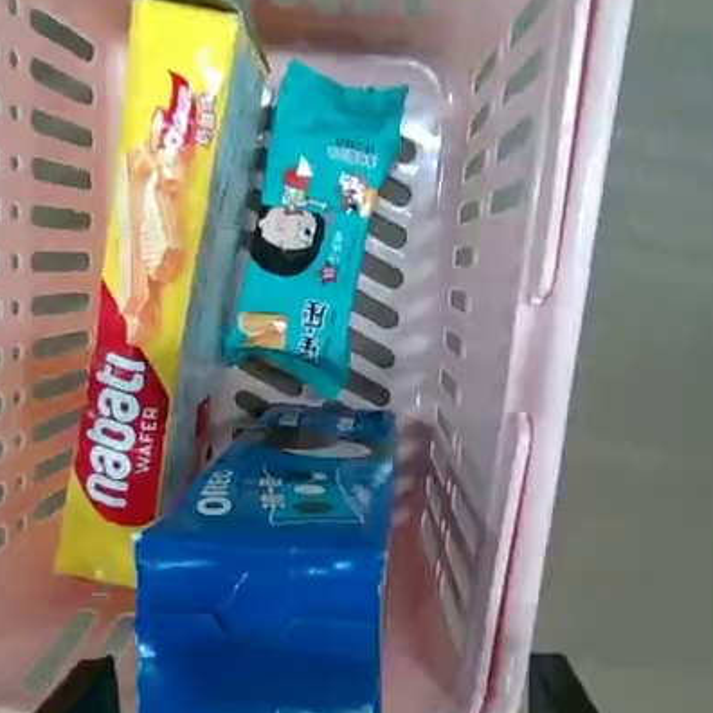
Query: What's the sideways direction that gets the gripper clear of the yellow packet at (152, 305)?
Result: right
Query: With respect to the blue packet at (267, 602), where is the teal packet at (314, 224) in depth from the camera: farther or closer?
Result: farther
Query: hey, is the teal packet at (314, 224) to the right of the gripper right now?
Result: no
Query: Which side of the image would the yellow packet at (152, 305) move toward on its way to the blue packet at (267, 602), the left or the right?
Result: right
Query: To get the blue packet at (267, 602) onto the yellow packet at (152, 305), is the required image direction down or up?
Result: up
Query: Quick check: if the gripper pushes 11 centimetres straight ahead, do the fingertips go beyond the yellow packet at (152, 305)?
Result: yes
